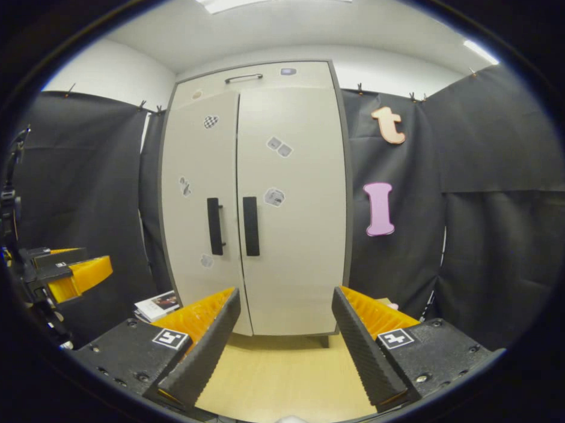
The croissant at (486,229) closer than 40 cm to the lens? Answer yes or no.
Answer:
The camera can't see the croissant from here.
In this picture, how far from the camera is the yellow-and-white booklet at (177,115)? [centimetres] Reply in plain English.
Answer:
I'd need a view that shows the yellow-and-white booklet, and this one doesn't.
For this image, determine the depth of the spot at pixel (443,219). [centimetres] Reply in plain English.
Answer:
It's roughly 82.8 cm from the lens.
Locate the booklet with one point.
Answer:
(158,305)
